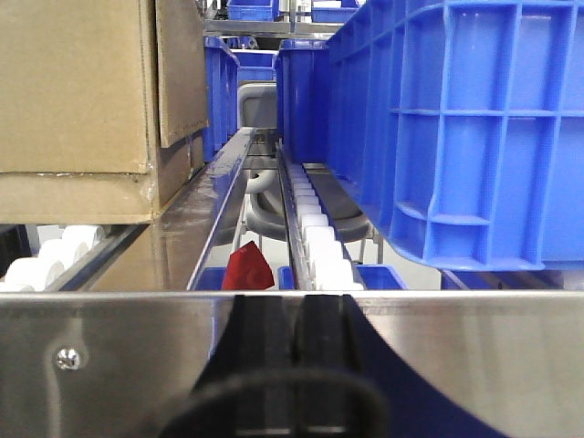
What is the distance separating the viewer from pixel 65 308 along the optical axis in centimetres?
18.2

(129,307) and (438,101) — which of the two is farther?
(438,101)

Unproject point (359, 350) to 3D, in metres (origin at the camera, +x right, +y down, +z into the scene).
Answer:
(0.013, 0.028, 0.086)

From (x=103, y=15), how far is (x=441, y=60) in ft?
0.667

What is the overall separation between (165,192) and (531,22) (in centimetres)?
26.3

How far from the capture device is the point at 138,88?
29.4 centimetres

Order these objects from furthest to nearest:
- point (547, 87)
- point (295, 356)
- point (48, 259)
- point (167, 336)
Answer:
1. point (48, 259)
2. point (547, 87)
3. point (167, 336)
4. point (295, 356)

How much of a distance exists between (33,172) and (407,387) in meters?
0.304

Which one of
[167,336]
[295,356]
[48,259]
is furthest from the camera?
[48,259]

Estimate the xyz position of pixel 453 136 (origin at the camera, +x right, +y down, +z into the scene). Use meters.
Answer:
(0.082, -0.034, 0.230)

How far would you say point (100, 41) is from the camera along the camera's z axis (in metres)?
0.285

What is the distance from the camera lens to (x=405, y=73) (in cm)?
25.2

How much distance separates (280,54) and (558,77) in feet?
1.620

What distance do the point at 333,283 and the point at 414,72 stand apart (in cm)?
12.4

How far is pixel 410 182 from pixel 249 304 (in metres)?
0.181

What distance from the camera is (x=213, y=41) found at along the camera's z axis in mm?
650

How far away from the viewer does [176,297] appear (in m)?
0.187

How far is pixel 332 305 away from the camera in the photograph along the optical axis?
105 millimetres

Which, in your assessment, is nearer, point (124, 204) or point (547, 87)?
point (547, 87)

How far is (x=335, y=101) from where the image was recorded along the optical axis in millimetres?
556

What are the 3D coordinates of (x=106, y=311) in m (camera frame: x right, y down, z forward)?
(-0.075, 0.044, 0.185)

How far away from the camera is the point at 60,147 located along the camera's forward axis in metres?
0.300

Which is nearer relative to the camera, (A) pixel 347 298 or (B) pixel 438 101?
(A) pixel 347 298
